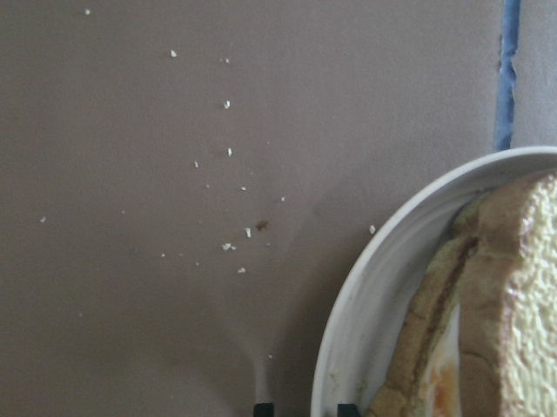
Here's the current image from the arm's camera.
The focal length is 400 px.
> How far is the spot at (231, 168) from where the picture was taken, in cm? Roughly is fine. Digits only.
16
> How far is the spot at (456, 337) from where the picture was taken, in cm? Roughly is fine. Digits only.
14
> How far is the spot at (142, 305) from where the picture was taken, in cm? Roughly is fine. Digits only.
15
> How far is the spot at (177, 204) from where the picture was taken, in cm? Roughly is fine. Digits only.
16
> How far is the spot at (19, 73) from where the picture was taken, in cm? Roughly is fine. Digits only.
15
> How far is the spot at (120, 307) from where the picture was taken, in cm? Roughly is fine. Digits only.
15
